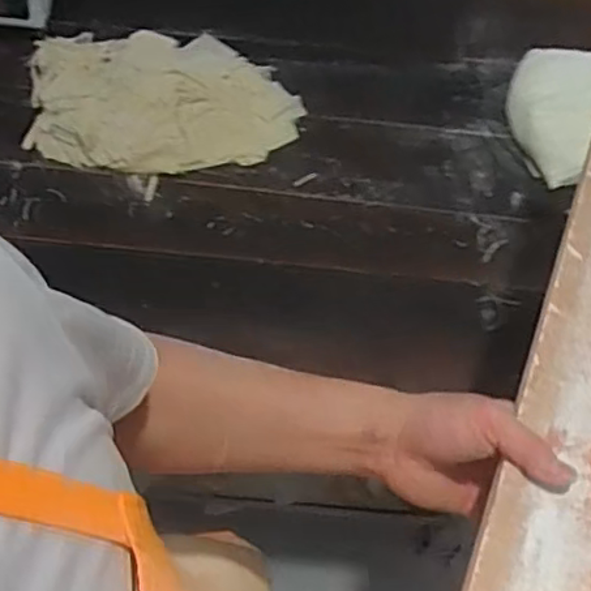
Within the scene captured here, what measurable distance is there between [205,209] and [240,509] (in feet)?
1.966

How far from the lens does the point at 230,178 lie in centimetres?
107.6

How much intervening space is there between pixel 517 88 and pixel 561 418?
0.728m

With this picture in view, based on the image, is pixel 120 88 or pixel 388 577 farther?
pixel 388 577

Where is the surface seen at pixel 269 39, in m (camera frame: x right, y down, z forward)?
(-0.042, -0.416, 1.246)

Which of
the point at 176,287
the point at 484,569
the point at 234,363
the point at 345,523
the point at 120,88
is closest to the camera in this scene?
the point at 484,569

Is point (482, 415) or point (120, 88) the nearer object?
point (482, 415)

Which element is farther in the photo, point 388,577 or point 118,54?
point 388,577

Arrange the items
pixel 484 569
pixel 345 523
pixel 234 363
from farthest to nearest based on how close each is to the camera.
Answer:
pixel 345 523 > pixel 234 363 > pixel 484 569

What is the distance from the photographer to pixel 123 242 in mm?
1014

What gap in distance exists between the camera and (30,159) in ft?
3.663

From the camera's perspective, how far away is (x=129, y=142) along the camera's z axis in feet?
3.560

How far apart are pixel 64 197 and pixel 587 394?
31.63 inches

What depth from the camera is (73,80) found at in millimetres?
1162

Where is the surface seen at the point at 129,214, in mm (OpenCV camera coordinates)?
(-226, -111, 1053)

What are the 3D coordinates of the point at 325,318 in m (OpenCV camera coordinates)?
(0.038, 0.030, 0.966)

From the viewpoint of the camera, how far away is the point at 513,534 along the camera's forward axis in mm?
465

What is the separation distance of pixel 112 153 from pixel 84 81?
147mm

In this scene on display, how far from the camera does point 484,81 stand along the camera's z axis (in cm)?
118.2

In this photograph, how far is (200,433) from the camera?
52.1 centimetres

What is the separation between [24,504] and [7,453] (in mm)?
18

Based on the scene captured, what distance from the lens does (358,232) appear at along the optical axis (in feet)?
3.340

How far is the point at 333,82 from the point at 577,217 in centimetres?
68.0
